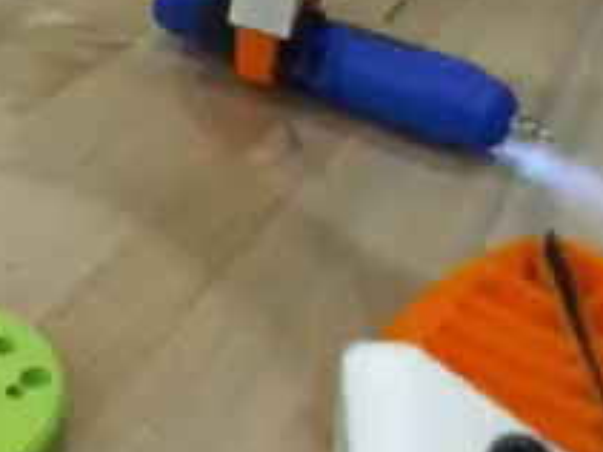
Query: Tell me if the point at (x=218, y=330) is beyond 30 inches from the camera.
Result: No
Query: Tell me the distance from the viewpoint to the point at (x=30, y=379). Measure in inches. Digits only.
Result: 14
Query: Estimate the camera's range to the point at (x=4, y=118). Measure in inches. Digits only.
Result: 20
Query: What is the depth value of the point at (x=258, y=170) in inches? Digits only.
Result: 20
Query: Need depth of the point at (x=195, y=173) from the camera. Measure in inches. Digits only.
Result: 20
